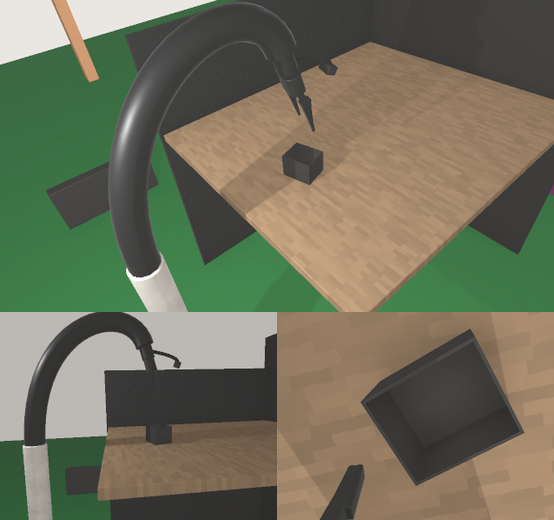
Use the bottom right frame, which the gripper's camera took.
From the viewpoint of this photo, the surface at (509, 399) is 31.8 centimetres away.
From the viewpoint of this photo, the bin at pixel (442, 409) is 32.4 centimetres away.
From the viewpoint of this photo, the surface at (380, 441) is 34.4 centimetres away.
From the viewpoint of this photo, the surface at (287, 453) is 35.9 centimetres away.
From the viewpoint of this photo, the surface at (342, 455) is 35.3 centimetres away.
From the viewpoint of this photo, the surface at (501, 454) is 33.5 centimetres away.
